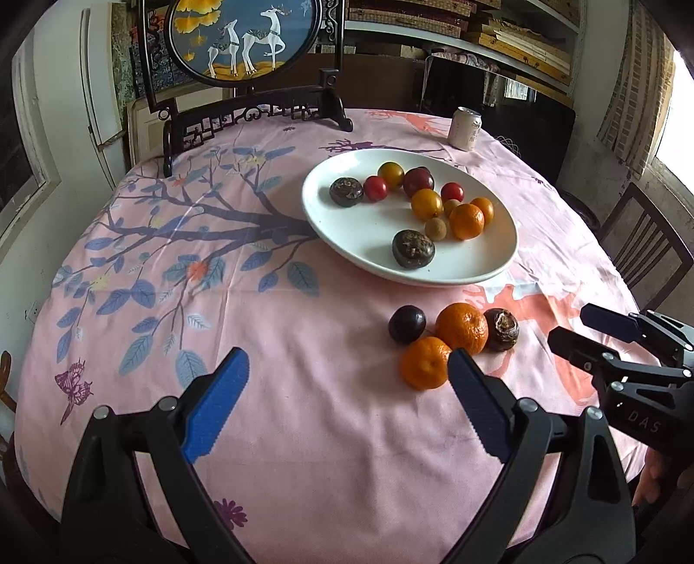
[request] Estimate the distance from the camera to pixel <490, 179>.
[1] 0.398 m
[2] 0.209 m
[reply] [1] 0.398 m
[request] Pixel <441, 362> — depth?
[1] 0.167 m
[2] 0.085 m
[3] 0.329 m
[4] 0.646 m
[reply] [1] 0.167 m
[request] In this picture, how far from the camera is pixel <236, 295>?
[1] 0.365 m
[2] 0.222 m
[reply] [2] 0.222 m
